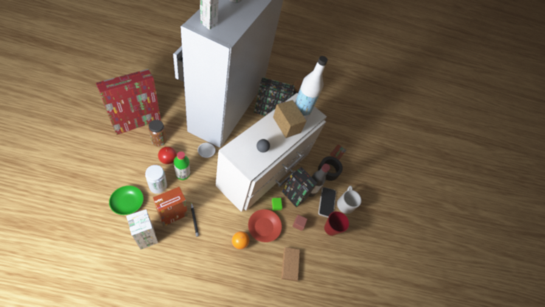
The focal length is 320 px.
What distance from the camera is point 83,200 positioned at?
1.28 meters

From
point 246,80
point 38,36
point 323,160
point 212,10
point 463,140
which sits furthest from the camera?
point 463,140

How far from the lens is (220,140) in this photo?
1468 mm

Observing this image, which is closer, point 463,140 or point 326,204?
point 326,204

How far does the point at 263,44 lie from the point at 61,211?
105.0cm

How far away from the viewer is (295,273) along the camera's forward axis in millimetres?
1263

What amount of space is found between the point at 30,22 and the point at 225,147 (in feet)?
4.56

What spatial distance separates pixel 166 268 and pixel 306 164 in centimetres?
76.7

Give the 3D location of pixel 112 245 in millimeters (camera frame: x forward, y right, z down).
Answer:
(1212, -601, 347)

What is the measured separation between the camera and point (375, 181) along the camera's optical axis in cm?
158.5

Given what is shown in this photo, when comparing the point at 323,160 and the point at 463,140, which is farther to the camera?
the point at 463,140

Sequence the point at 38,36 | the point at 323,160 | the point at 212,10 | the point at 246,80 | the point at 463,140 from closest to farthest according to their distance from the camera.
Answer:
the point at 212,10
the point at 246,80
the point at 323,160
the point at 38,36
the point at 463,140

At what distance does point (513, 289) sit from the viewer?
1426 millimetres

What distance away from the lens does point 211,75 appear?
1.16 meters

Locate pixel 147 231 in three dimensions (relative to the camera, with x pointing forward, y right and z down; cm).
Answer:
(110.2, -42.8, 26.8)

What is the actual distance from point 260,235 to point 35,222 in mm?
848

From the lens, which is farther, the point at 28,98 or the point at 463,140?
the point at 463,140

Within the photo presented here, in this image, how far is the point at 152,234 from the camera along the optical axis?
1.15 meters

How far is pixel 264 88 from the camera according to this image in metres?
1.50

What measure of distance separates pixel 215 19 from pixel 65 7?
1.30m

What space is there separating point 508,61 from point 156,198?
8.478 feet

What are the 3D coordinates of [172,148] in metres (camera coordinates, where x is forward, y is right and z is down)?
(1.396, -0.434, -0.020)

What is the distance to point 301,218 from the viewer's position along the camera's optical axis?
1362 millimetres
